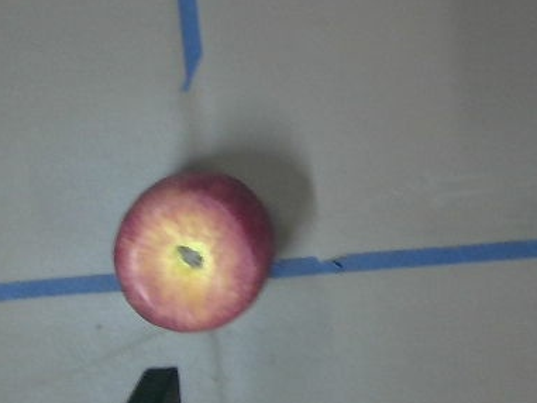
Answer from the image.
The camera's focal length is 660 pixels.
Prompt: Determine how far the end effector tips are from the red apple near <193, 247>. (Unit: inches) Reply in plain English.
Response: My estimate: 5.9 inches.

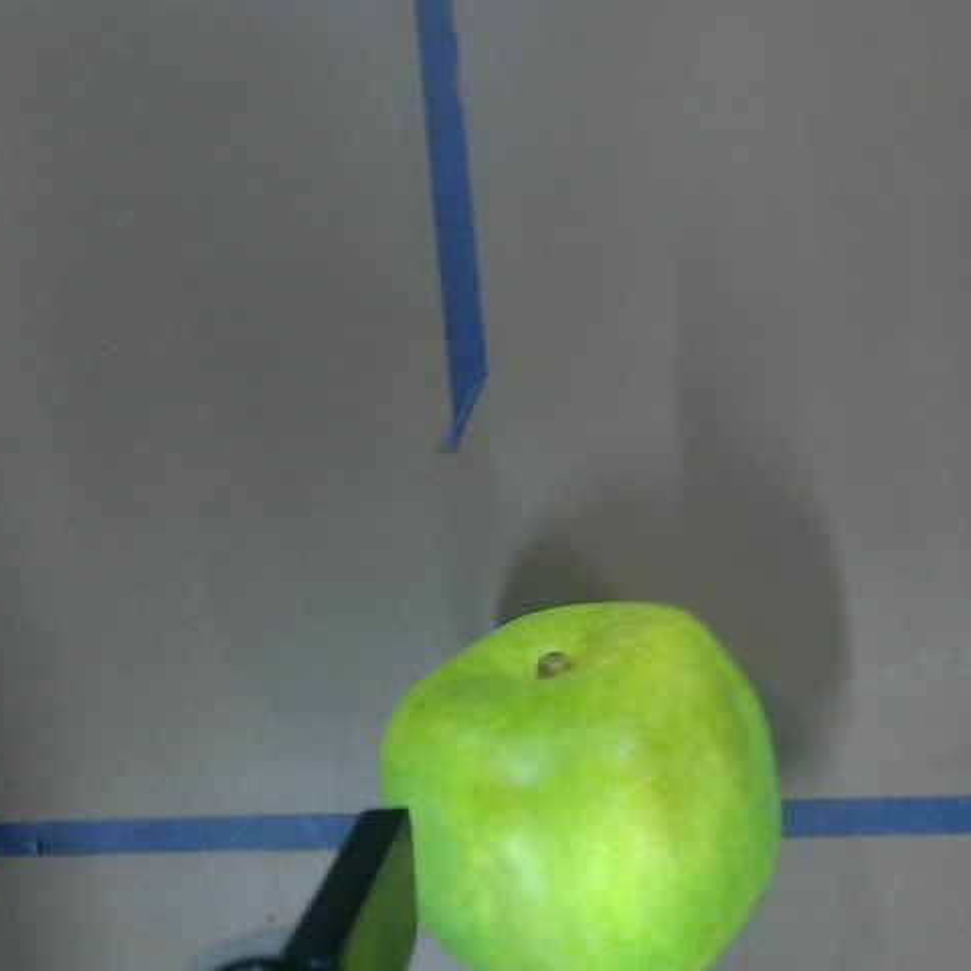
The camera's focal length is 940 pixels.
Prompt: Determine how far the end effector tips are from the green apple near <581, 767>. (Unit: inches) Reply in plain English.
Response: My estimate: 1.1 inches.

